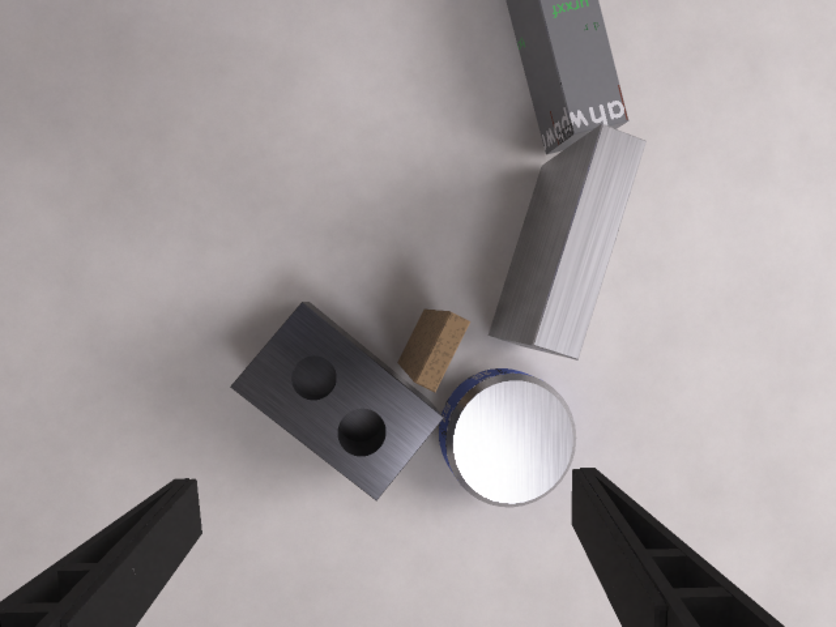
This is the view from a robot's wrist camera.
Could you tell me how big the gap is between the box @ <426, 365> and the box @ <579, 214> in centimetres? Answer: 3.6 cm
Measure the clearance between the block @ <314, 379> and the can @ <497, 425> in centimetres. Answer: 1.1 cm
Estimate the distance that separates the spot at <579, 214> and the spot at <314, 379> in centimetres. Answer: 17.2 cm
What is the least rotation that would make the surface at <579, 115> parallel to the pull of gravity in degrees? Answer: 90°
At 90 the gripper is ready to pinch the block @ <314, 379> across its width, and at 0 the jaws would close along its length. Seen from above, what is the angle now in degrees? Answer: 42°
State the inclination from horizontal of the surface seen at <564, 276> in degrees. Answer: 0°
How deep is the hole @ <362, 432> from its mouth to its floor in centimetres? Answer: 3.3 cm
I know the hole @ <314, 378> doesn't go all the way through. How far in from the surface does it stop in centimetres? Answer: 1.4 cm
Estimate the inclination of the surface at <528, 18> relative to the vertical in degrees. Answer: 0°
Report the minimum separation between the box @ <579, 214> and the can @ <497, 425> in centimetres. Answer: 1.7 cm
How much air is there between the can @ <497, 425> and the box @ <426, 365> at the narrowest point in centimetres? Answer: 3.0 cm
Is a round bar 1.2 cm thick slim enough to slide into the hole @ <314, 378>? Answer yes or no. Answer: Yes
